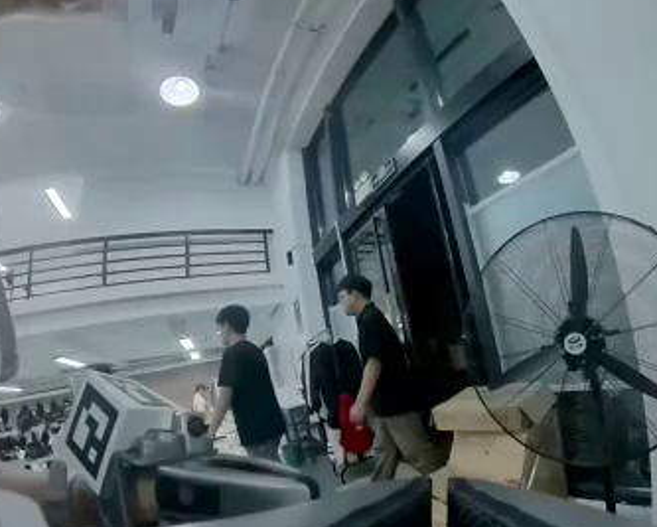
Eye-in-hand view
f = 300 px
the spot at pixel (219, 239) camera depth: 528 centimetres.
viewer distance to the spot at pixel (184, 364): 509 centimetres.
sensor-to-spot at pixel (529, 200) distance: 148 centimetres.
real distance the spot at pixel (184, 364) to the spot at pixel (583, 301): 572 centimetres.
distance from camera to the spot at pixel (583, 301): 63 centimetres.
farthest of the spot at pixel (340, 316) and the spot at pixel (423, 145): The spot at pixel (340, 316).
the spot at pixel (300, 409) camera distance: 360 centimetres.
